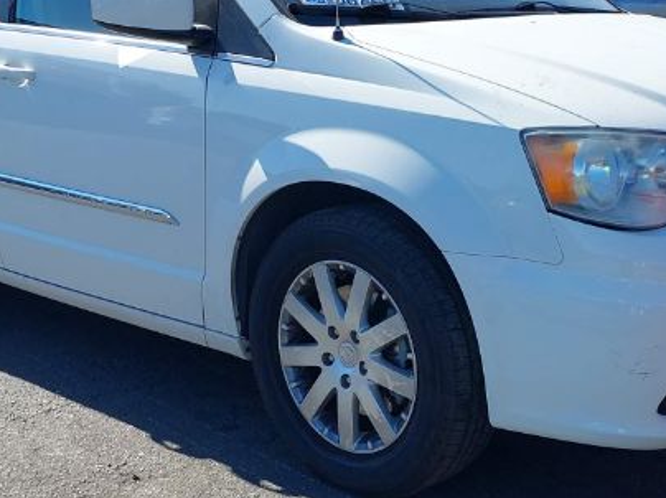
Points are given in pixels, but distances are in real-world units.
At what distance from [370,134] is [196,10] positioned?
806mm

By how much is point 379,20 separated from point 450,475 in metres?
1.38

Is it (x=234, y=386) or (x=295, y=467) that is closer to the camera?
(x=295, y=467)

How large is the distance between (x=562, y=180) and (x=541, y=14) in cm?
127

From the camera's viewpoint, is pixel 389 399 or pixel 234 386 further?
pixel 234 386

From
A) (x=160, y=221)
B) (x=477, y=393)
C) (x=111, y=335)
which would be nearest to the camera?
(x=477, y=393)

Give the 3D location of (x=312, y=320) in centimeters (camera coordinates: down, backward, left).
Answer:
(20, -341, 6)

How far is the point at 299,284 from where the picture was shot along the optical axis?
3417 millimetres

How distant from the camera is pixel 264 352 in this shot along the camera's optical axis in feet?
11.6

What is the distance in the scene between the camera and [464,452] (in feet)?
10.5

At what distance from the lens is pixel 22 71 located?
13.5 ft

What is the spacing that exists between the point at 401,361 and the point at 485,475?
0.54 metres

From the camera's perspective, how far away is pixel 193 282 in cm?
371

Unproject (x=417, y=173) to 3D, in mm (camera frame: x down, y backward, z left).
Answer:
(-195, -3048, -221)

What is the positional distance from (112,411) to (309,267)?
113 cm

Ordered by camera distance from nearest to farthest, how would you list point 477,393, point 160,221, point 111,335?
point 477,393
point 160,221
point 111,335

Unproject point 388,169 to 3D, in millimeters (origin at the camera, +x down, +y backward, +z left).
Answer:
(-211, -3099, -146)

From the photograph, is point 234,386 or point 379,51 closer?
point 379,51

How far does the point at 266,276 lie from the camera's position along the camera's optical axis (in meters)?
3.45

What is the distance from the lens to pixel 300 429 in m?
3.55

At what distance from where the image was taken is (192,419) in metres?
4.02

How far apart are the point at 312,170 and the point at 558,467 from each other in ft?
3.97

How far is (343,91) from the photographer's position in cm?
324
